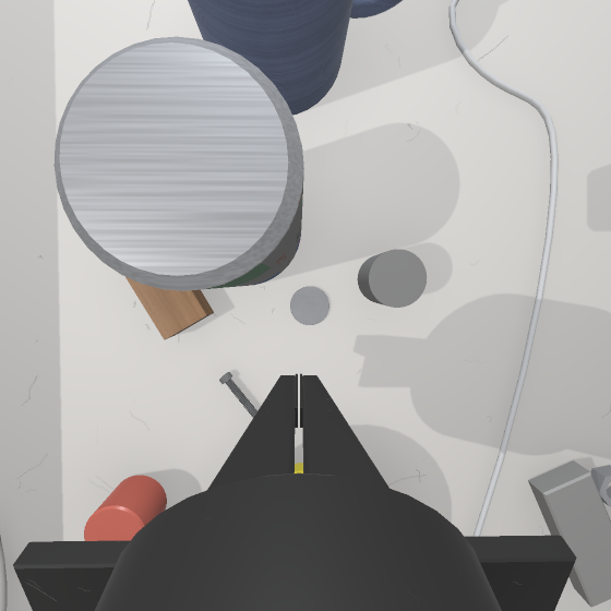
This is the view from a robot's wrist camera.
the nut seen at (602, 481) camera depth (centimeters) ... 21.7
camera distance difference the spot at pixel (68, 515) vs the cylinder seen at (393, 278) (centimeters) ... 4.2
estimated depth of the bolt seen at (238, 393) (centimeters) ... 21.4
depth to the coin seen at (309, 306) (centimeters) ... 21.5
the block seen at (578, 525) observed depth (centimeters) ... 21.2
